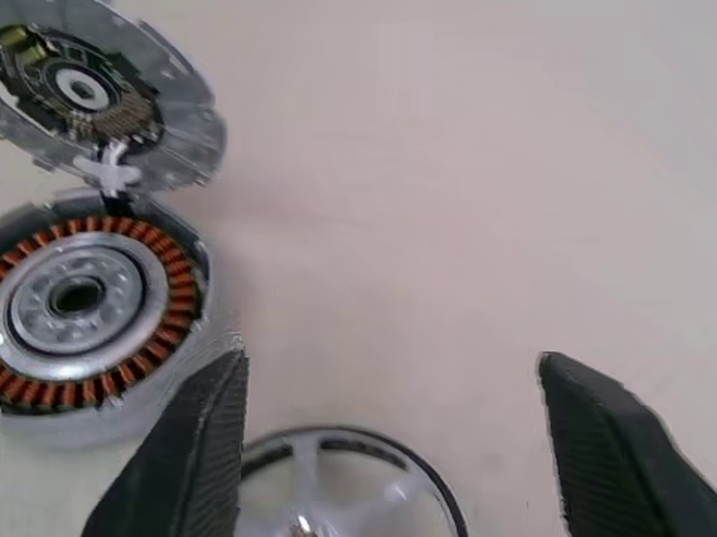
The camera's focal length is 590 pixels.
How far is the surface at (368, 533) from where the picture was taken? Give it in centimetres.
15.5 centimetres, roughly.
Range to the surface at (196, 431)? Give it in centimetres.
I'd say 7.7 centimetres.
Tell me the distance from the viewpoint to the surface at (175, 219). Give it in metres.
Estimated at 0.210 metres.
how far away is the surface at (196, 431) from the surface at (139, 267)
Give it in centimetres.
Straight line: 13.8 centimetres.
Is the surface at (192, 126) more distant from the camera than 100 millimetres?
yes
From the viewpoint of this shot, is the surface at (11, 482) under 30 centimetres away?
yes
